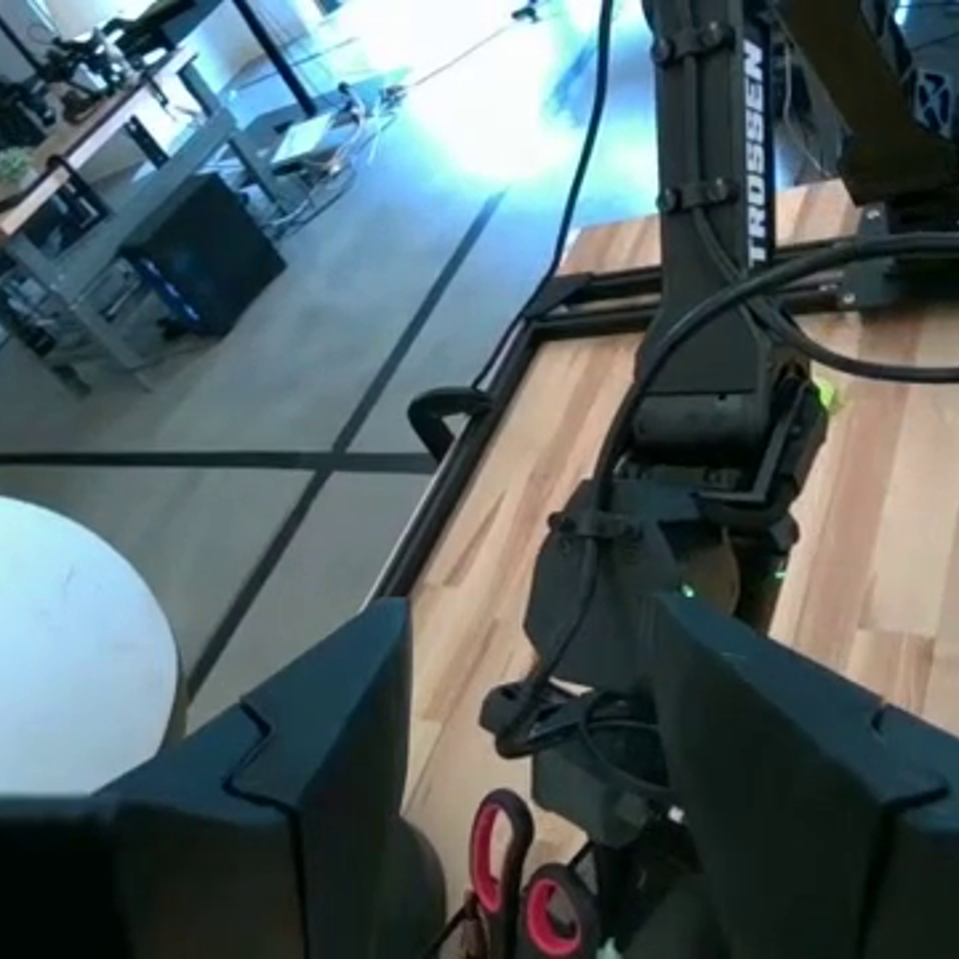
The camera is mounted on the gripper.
hand-cam up/down offset from the gripper's centerline to the red-handled scissors at (534,917) ... Down 25 centimeters.
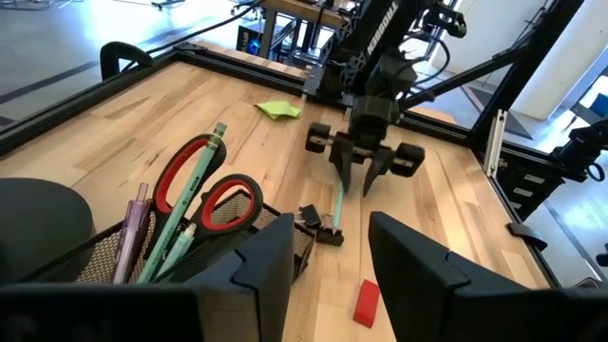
hand-cam up/down offset from the gripper's centerline to the black plastic organizer at (85,265) ... Down 9 centimeters.
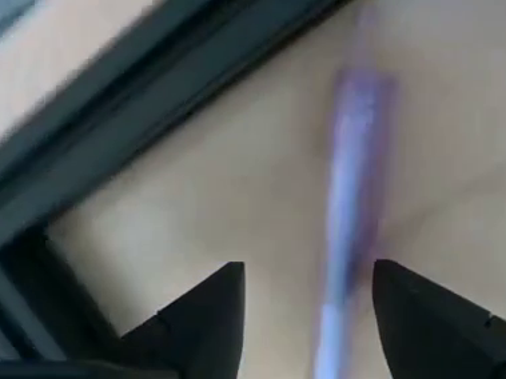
hand-cam up/down offset from the gripper's centerline to the purple pen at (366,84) ... Up 5 centimeters.
